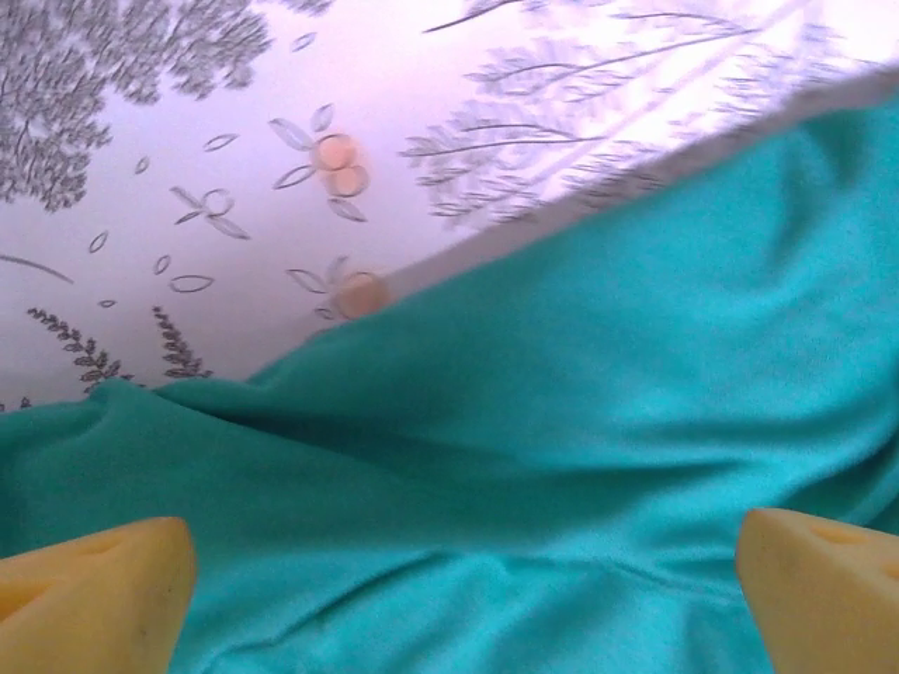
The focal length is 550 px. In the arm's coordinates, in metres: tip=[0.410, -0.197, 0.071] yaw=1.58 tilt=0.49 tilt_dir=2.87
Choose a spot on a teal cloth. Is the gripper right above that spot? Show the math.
Teal cloth: pixel (503, 473)
Going straight down, the gripper lands at: (438, 479)
Error right in the picture: about 0.016 m
Error up in the picture: about 0.001 m
Picture right, in the arm's axes = (cos(yaw), sin(yaw)) = (cos(1.58), sin(1.58)) = (-0.009, 1.000)
Picture up, in the arm's axes = (-sin(yaw), cos(yaw)) = (-1.000, -0.009)
Move = error right * picture right + error up * picture up = 0.016 * (-0.009, 1.000) + 0.001 * (-1.000, -0.009) = (-0.001, 0.016) m
Target = tip + move = (0.410, -0.197) + (-0.001, 0.016) = (0.409, -0.181) m
Length of the move = sqrt((-0.001)^2 + 0.016^2) = 0.016 m
Lined up (within 0.02 m)? 0.016 < 0.02, so yes
